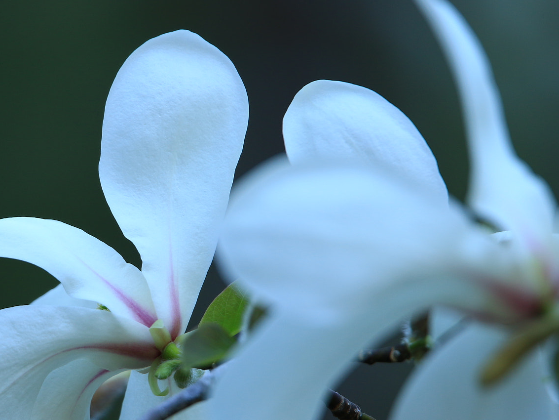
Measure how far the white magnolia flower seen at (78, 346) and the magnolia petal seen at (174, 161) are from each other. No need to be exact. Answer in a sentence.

Measured point to point, the white magnolia flower seen at (78, 346) and the magnolia petal seen at (174, 161) are 4 centimeters apart.

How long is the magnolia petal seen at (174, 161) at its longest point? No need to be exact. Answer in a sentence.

In real life, the magnolia petal seen at (174, 161) is about 6 centimeters long.

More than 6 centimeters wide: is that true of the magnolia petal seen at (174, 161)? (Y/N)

N.

